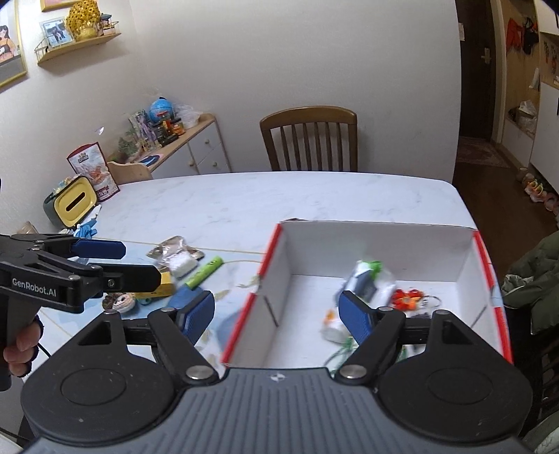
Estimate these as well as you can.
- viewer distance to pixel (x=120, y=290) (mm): 141
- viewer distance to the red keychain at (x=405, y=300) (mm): 325
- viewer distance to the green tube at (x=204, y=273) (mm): 450
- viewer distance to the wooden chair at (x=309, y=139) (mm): 1209
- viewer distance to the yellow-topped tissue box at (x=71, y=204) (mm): 710
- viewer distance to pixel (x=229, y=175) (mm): 752
